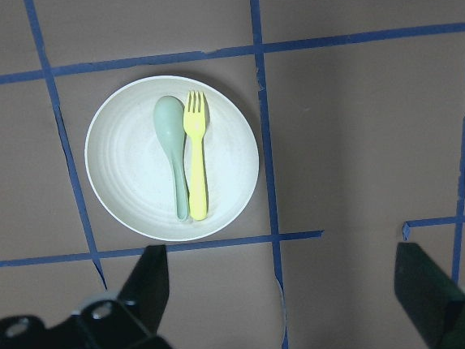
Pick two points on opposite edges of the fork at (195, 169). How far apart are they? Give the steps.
True span ≈ 15.5 cm
Edge pixels: (194, 91), (196, 219)
Apparent span = √((196 - 194)² + (219 - 91)²) = 128 px
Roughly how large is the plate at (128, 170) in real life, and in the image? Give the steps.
True span ≈ 20.1 cm
Edge pixels: (109, 96), (232, 219)
Apparent span = √((232 - 109)² + (219 - 96)²) = 174 px
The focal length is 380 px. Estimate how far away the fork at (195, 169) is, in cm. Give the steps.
Depth = focal length · true span / apparent span = 380 · 15.5 / 128 = 46.0 cm
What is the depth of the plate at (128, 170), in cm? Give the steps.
Depth = focal length · true span / apparent span = 380 · 20.1 / 174 = 43.9 cm
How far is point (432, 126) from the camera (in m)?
0.454
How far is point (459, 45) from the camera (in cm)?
42.7
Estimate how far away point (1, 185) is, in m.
0.466
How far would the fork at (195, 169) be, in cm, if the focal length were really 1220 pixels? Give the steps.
Depth = focal length · true span / apparent span = 1220 · 15.5 / 128 = 147.7 cm
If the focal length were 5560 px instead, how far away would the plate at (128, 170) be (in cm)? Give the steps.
Depth = focal length · true span / apparent span = 5560 · 20.1 / 174 = 642.3 cm
